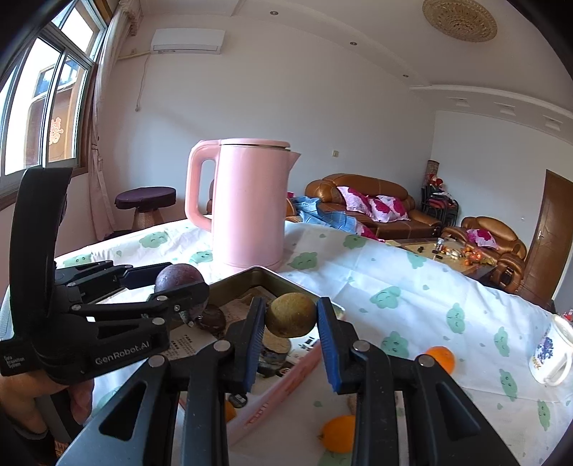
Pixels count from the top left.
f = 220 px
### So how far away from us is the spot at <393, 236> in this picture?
2.39 metres

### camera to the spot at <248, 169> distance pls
0.32 metres

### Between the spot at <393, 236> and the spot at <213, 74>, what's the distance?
2.77 metres

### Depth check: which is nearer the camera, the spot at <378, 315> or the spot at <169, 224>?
The spot at <378, 315>

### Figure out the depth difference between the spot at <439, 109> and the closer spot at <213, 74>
1.39 metres

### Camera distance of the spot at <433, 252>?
1.57 metres

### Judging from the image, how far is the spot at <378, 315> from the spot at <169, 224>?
0.48 metres

